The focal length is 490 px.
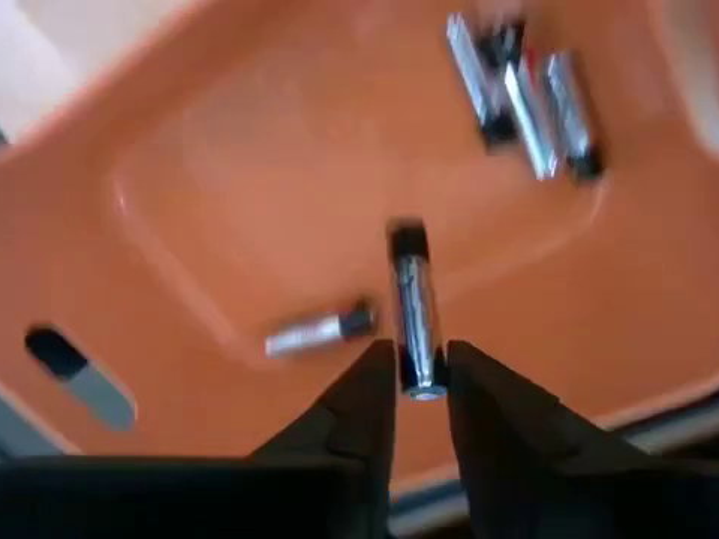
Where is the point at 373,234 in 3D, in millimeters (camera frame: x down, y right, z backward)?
(-14, 6, -188)

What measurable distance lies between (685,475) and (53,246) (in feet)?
0.596

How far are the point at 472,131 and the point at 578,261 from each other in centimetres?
5.8

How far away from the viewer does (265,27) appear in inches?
6.27

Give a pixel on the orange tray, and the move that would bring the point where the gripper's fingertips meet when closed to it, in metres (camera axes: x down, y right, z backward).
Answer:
[255,195], offset (-0.047, -0.055, -0.079)

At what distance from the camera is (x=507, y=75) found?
14.8 cm

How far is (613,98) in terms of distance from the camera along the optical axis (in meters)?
0.147

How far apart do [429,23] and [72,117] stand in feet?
0.356

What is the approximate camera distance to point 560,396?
0.439ft

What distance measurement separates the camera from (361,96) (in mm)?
166

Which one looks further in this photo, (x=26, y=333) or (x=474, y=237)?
(x=474, y=237)

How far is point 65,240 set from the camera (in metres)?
0.169

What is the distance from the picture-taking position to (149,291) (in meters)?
0.195

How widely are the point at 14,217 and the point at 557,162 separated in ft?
0.570

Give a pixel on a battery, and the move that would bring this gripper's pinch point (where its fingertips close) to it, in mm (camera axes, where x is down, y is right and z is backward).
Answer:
(411,306), offset (-11, -3, 1)

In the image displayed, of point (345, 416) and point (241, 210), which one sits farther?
point (241, 210)

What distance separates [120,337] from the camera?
0.585ft

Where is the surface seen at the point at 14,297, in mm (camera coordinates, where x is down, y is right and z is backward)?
(9, -106, -151)

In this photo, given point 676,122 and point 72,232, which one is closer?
point 676,122
